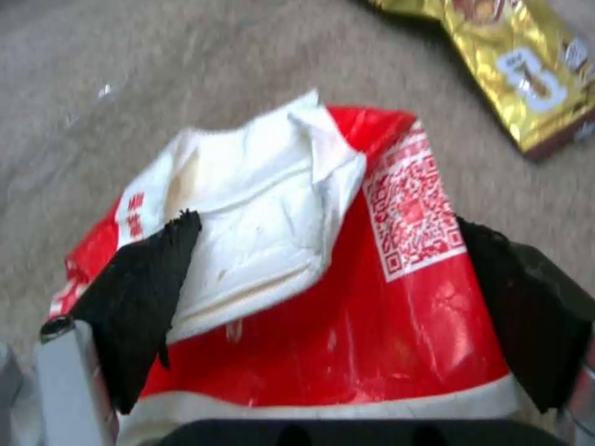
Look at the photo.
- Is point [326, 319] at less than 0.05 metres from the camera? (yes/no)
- No
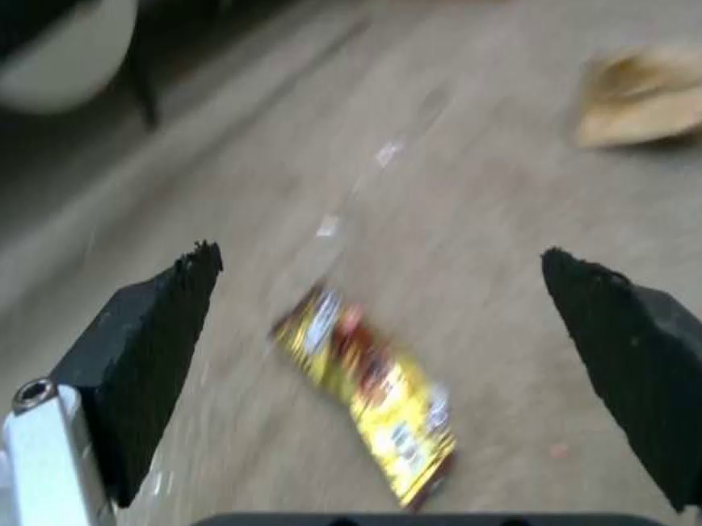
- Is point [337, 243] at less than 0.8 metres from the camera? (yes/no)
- Yes
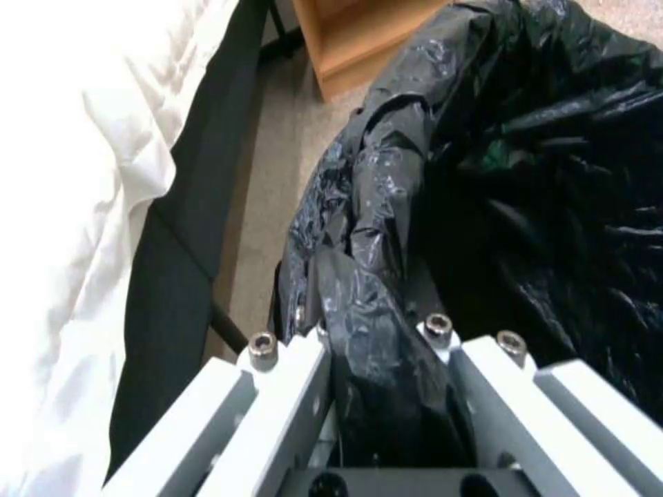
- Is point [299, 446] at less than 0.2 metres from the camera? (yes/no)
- Yes
